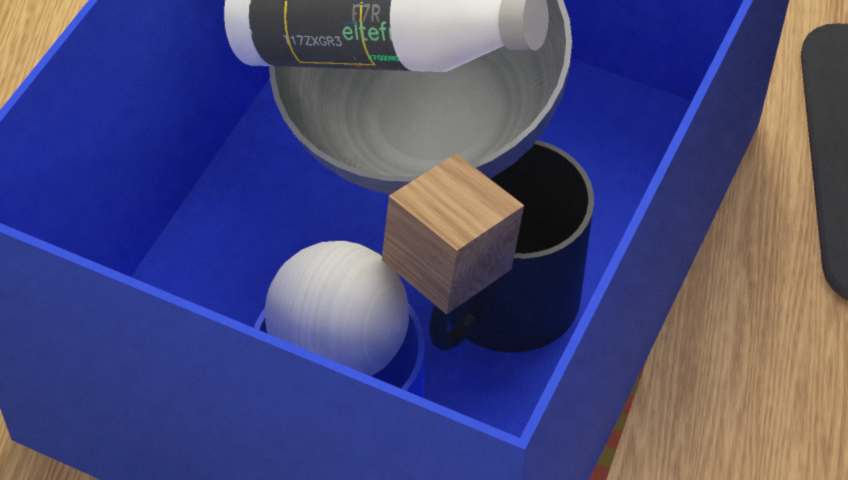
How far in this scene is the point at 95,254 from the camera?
101.5cm

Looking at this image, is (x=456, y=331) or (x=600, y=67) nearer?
(x=456, y=331)

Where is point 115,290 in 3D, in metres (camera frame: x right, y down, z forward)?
(-0.139, 0.023, 0.816)

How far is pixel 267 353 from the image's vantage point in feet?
2.61

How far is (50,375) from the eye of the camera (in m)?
0.92

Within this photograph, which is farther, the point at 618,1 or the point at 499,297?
the point at 618,1

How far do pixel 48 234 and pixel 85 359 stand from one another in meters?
0.10

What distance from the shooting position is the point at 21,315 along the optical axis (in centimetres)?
88.1

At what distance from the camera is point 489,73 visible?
3.359 ft

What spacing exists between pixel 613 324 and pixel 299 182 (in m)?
0.31

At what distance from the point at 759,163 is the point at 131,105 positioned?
0.40 metres

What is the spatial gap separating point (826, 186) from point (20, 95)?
501 mm

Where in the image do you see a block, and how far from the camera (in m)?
[451,232], 0.855 m

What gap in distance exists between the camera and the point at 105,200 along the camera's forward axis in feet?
3.29

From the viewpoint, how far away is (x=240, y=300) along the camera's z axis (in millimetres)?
1064

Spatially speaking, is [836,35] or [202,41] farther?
[836,35]

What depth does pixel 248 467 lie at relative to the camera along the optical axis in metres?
0.90

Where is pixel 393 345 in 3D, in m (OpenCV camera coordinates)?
(-0.015, 0.052, 0.895)
